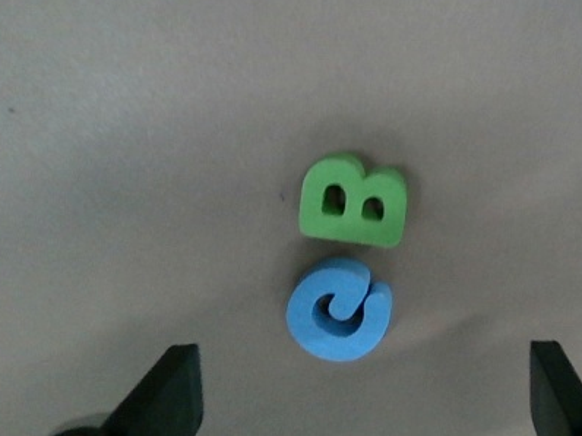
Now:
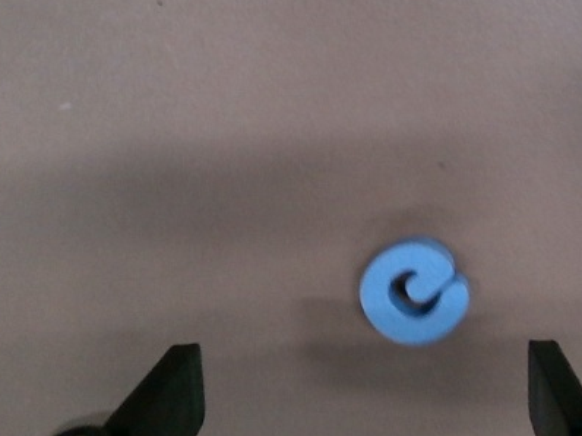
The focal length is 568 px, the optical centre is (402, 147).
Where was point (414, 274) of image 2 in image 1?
[333, 295]
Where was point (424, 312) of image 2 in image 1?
[351, 327]
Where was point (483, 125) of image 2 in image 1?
[354, 137]
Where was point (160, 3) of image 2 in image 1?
[11, 110]
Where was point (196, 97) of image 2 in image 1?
[78, 188]
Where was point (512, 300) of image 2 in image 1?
[436, 291]
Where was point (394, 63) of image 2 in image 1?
[250, 103]
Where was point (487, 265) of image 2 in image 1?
[402, 266]
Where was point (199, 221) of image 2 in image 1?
[123, 301]
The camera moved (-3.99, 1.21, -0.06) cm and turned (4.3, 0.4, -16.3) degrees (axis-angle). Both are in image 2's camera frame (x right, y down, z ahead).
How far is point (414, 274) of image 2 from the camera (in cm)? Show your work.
In image 1: (333, 295)
Lens distortion: small
Without the rotation = (333, 295) rotated by (-4.3, -0.4, 16.3) degrees = (282, 314)
Shift in x = 282 - 414 = -132 px
Pixels from centre = 282 - 402 = -120 px
Depth = (focal length × move right - pixels from centre × move ahead) / shift = (568 × (-3.99) - (-120) × (-0.06)) / (-132) = (-2266.32 - 7.2) / (-132) = -2273.52 / (-132) = 17.2 cm
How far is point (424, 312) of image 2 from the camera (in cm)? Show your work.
In image 1: (351, 327)
Lens distortion: small
Without the rotation = (351, 327) rotated by (-4.3, -0.4, 16.3) degrees = (290, 352)
Shift in x = 290 - 424 = -134 px
Pixels from centre = 290 - 402 = -112 px
Depth = (focal length × move right - pixels from centre × move ahead) / shift = (568 × (-3.99) - (-112) × (-0.06)) / (-134) = (-2266.32 - 6.72) / (-134) = -2273.04 / (-134) = 17.0 cm
